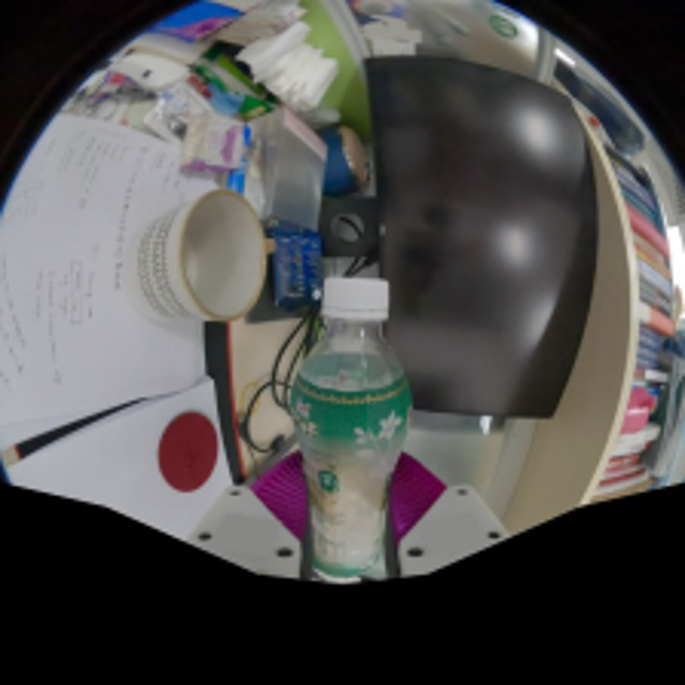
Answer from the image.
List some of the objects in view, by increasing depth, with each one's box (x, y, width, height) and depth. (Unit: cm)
1. white paper cup: [122, 190, 150, 131], 20.1 cm
2. black monitor: [367, 58, 229, 361], 24.4 cm
3. clear plastic box: [251, 107, 76, 122], 25.1 cm
4. blue tape roll: [321, 128, 37, 68], 36.7 cm

